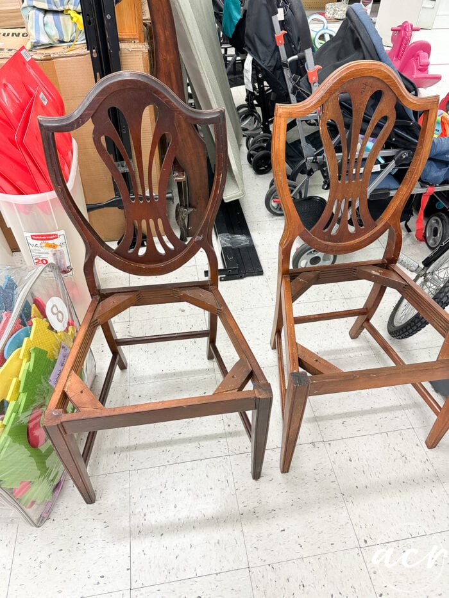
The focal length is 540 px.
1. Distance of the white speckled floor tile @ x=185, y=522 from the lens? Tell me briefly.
4.6 feet from the camera.
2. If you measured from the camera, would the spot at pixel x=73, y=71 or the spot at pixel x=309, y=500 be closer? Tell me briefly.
The spot at pixel x=309, y=500 is closer to the camera.
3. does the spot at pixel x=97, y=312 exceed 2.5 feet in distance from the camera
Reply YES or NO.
YES
